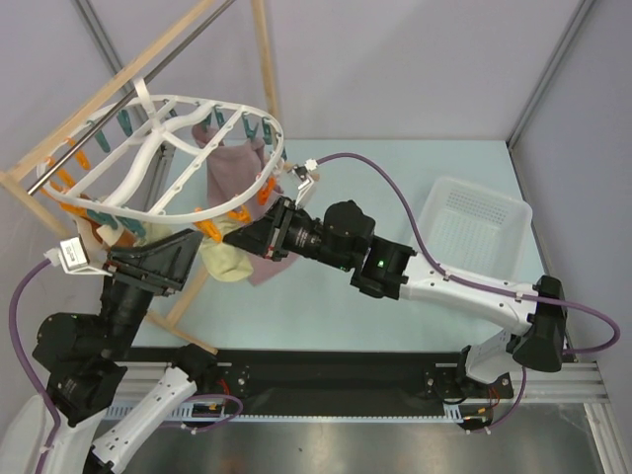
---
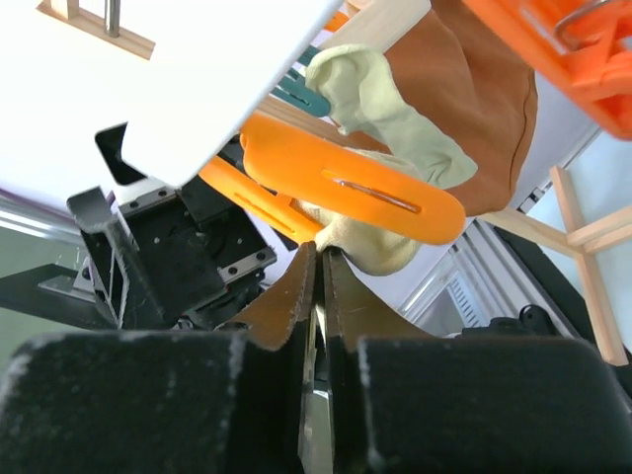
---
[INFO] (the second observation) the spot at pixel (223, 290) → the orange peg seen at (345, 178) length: 15 cm
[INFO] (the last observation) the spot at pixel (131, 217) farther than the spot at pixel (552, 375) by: 24 cm
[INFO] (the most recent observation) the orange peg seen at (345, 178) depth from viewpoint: 14 cm
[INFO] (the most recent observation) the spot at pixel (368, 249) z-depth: 15 cm
